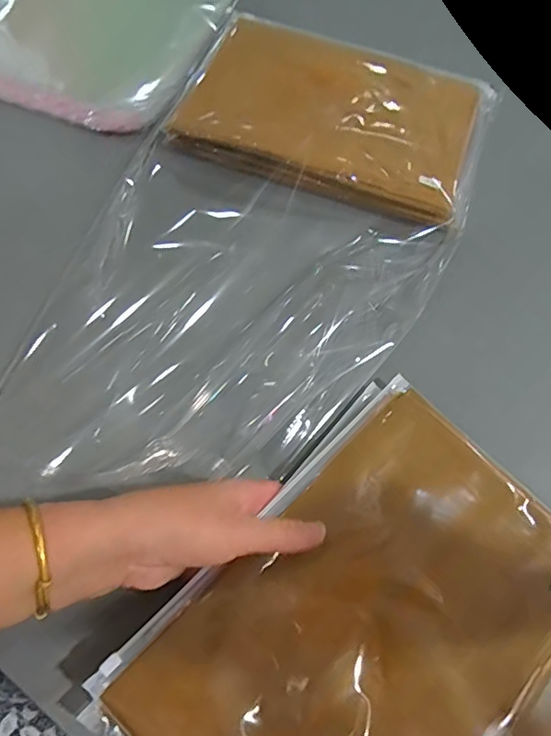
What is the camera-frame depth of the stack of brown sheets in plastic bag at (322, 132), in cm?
54.5
